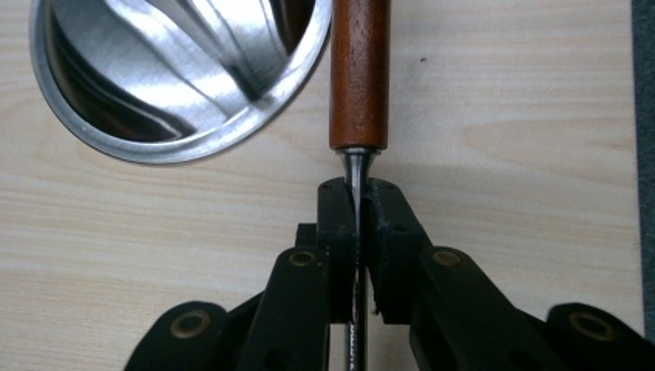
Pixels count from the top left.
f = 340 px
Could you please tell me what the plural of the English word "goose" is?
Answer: The plural of "goose" is "geese".
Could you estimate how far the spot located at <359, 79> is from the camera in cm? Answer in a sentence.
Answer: That's 8.5cm.
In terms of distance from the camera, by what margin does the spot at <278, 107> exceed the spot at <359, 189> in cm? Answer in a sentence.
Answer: The spot at <278, 107> sits 4.9cm further back.
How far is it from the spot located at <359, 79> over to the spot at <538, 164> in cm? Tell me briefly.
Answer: Around 8.7cm, point to point.
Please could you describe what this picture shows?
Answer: A black gripper is holding the metal shaft of a tool or utensil with a reddish-brown handle, above a pale wood-grain surface with a shiny round metal object at the upper left.
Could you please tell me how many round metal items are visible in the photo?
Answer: Just one
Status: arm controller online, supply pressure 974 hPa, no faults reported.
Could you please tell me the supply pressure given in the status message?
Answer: 974 hPa
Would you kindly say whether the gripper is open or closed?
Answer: Closed, on a metal shaft
